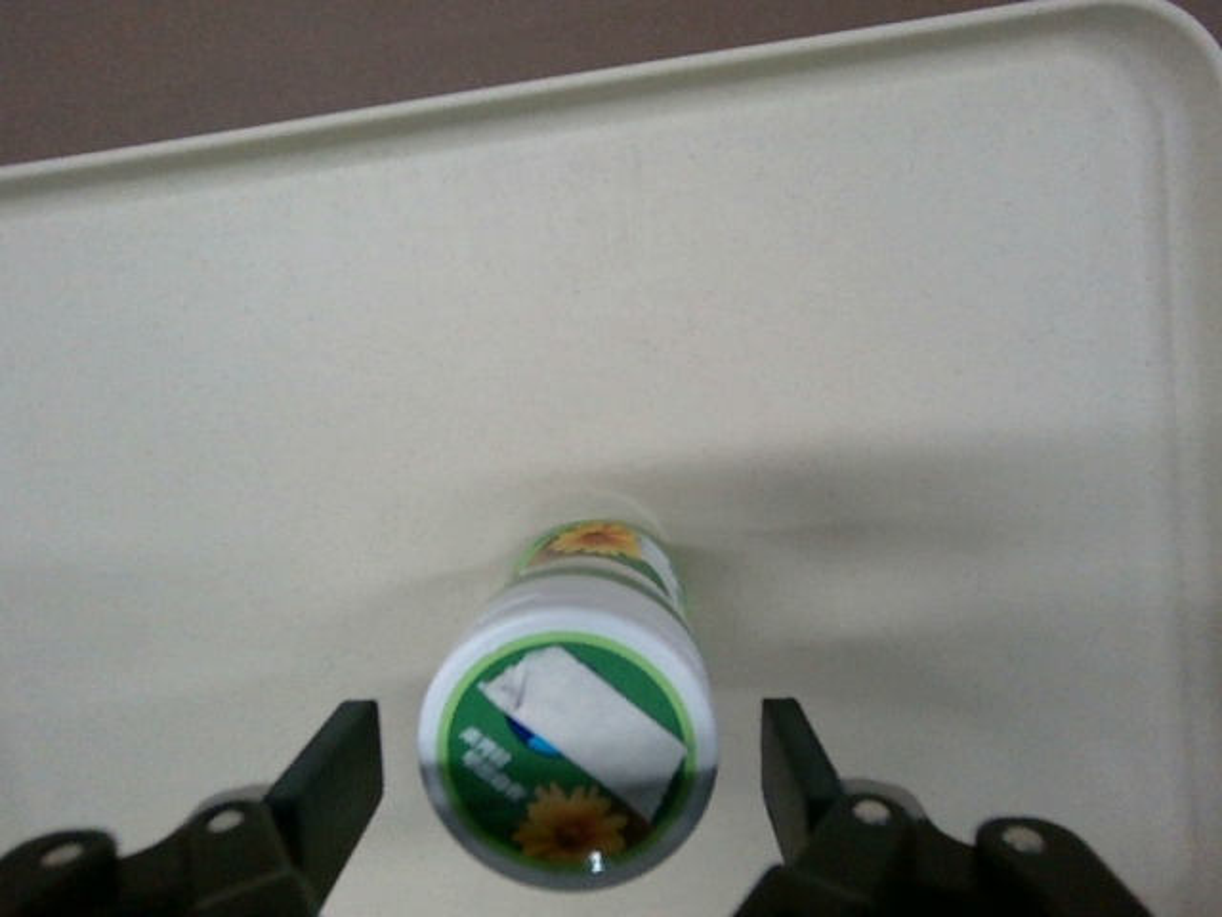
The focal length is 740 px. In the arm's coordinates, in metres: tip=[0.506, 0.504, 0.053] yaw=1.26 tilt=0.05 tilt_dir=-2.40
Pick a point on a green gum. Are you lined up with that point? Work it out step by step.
Green gum: pixel (568, 757)
Where the gripper would land: (573, 712)
Error right in the picture ≈ 0.001 m
Error up in the picture ≈ 0.003 m
Picture right, in the arm's axes = (cos(yaw), sin(yaw)) = (cos(1.26), sin(1.26)) = (0.306, 0.952)
Picture up, in the arm's axes = (-sin(yaw), cos(yaw)) = (-0.952, 0.306)
Move = error right × picture right + error up × picture up = 0.001 × (0.306, 0.952) + 0.003 × (-0.952, 0.306) = (-0.003, 0.002) m
New position = tip + move = (0.506, 0.504) + (-0.003, 0.002) = (0.503, 0.506) m
Distance to move = √((-0.003)² + 0.002²) = 0.004 m
Lined up (within 0.02 m)? 0.004 < 0.02, so yes
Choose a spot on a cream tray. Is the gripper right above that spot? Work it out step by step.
Cream tray: pixel (575, 287)
Where the gripper would land: (573, 712)
Error right in the picture ≈ -0.003 m
Error up in the picture ≈ 0.096 m
Picture right, in the arm's axes = (cos(yaw), sin(yaw)) = (cos(1.26), sin(1.26)) = (0.306, 0.952)
Picture up, in the arm's axes = (-sin(yaw), cos(yaw)) = (-0.952, 0.306)
Move = error right × picture right + error up × picture up = -0.003 × (0.306, 0.952) + 0.096 × (-0.952, 0.306) = (-0.092, 0.027) m
New position = tip + move = (0.506, 0.504) + (-0.092, 0.027) = (0.414, 0.531) m
Distance to move = √((-0.092)² + 0.027²) = 0.096 m
Lined up (within 0.02 m)? 0.096 ≥ 0.02, so no
